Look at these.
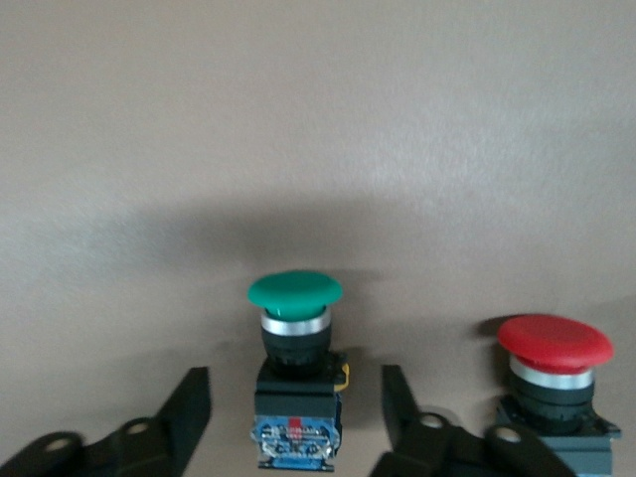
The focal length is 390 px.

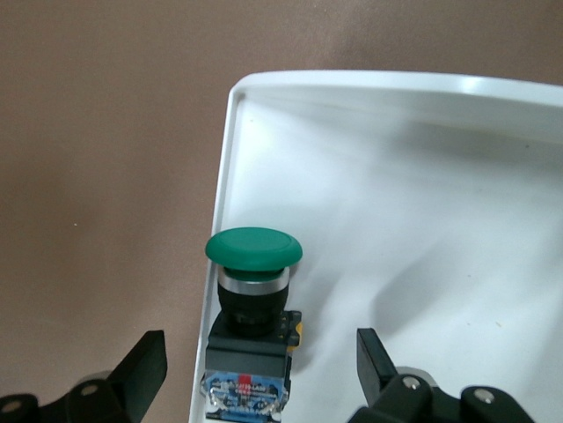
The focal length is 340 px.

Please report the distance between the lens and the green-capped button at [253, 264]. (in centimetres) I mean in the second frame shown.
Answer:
around 12.9 cm
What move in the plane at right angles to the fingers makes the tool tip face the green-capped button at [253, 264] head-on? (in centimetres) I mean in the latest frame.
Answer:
left 0.1 cm / up 4.4 cm
